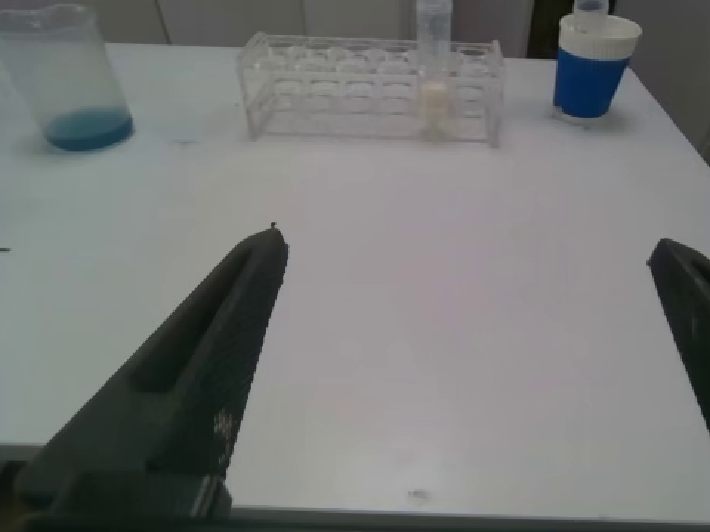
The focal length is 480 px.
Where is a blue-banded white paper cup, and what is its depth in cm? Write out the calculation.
Position in the image: (595, 53)
Opposite edges: (593, 117), (601, 30)
Size in pixels = √((601 - 593)² + (117 - 30)²) = 87 px
Physical size ≈ 8.4 cm
Distance from the camera = focal length × physical size / size in pixels = 480 × 8.4 / 87 = 46.3 cm
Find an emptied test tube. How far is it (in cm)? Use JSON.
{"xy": [434, 95], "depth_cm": 43.6}
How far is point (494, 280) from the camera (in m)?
0.324
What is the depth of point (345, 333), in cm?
28.7
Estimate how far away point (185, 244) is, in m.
0.344
